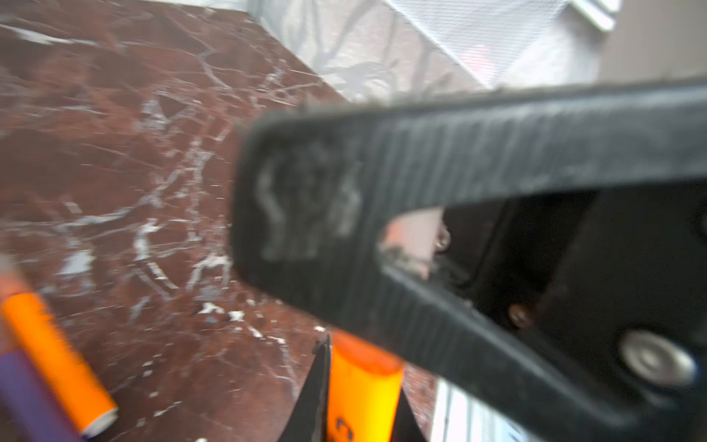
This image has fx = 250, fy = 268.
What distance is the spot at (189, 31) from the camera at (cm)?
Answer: 44.5 centimetres
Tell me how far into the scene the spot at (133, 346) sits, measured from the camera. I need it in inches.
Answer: 7.1 inches
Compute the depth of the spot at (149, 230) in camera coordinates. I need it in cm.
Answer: 23.0 centimetres
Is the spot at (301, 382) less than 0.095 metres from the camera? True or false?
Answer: False
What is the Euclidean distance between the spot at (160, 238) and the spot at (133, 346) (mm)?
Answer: 88 millimetres
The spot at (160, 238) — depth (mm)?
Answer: 231 millimetres
